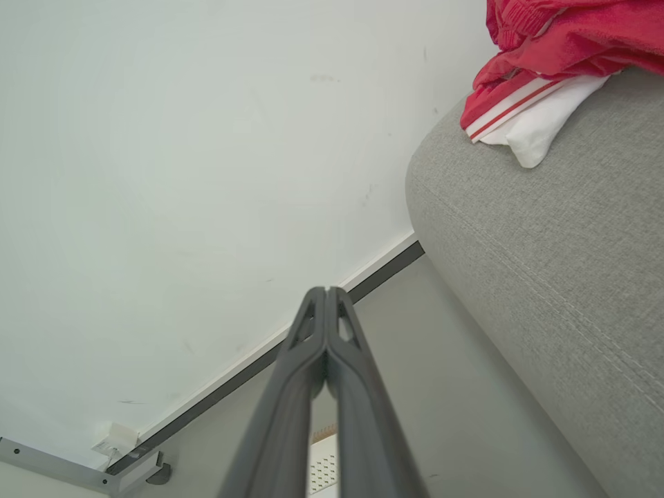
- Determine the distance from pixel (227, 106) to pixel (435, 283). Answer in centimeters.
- 52.6 cm.
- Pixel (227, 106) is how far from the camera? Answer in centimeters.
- 58.8 cm.
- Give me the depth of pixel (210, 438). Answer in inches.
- 33.3 in.
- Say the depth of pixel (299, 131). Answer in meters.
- 0.625 m.
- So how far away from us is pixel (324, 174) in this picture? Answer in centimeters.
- 67.2 cm.
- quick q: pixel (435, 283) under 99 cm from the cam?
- Yes.
